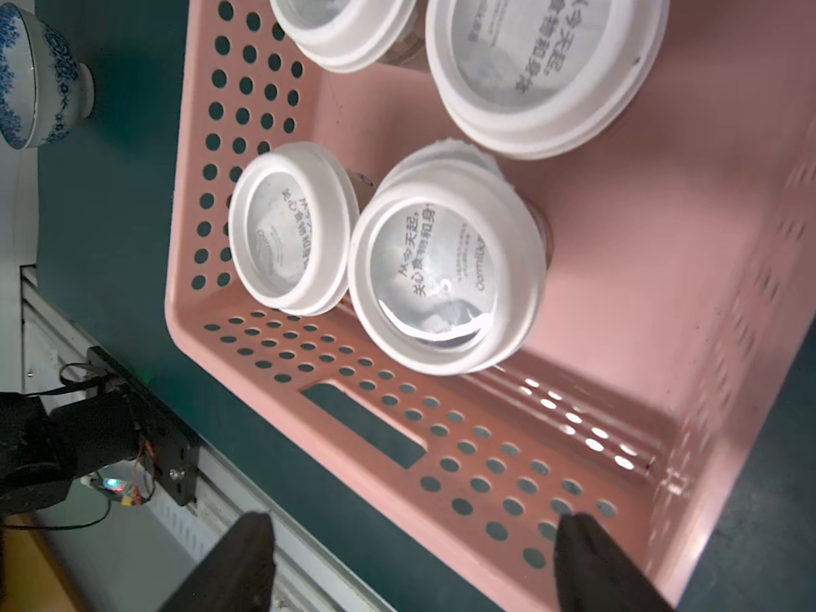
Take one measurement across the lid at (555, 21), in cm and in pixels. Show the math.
Actual size ≈ 6.8 cm
Opposite edges: (427, 21), (664, 21)
Apparent size = 664 − 427 = 237 px
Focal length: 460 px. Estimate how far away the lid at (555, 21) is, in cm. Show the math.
Distance = focal length × actual size ÷ apparent size = 460 × 6.8 ÷ 237 = 13.2 cm
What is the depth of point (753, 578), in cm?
18.0
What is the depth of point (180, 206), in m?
0.234
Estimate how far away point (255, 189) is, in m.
0.205
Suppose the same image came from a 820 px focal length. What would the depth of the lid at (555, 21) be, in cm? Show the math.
Distance = focal length × actual size ÷ apparent size = 820 × 6.8 ÷ 237 = 23.5 cm
